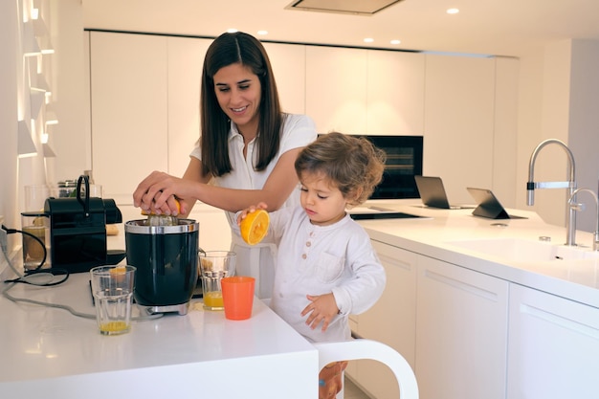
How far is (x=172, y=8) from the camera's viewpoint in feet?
12.1

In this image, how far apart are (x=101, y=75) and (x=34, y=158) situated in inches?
82.6

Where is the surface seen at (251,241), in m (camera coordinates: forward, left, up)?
(1.23, 0.10, -0.09)

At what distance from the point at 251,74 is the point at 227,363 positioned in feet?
2.95

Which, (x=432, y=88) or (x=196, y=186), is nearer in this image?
(x=196, y=186)

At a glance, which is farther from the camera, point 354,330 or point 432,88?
point 432,88

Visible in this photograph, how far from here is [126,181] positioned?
438 centimetres

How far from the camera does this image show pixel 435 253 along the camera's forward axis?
229 cm

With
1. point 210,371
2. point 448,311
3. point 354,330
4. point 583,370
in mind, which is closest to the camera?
point 210,371

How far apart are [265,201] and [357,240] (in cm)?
25

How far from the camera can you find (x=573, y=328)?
168cm

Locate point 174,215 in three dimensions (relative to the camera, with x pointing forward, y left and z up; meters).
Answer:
(1.20, 0.25, -0.03)

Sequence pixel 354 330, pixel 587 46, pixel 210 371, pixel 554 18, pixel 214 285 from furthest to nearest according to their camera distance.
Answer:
pixel 587 46 > pixel 554 18 > pixel 354 330 > pixel 214 285 > pixel 210 371

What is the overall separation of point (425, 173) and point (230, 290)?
437 centimetres

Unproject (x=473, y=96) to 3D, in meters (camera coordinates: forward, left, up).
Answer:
(5.30, -1.51, 0.90)

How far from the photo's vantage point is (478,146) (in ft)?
17.6

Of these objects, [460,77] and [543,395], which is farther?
[460,77]

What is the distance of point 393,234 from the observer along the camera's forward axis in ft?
8.60

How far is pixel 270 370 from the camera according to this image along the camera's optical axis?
895mm

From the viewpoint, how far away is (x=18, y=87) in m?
1.88

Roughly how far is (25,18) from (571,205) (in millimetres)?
2061

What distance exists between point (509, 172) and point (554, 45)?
116 cm

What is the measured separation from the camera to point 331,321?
4.61ft
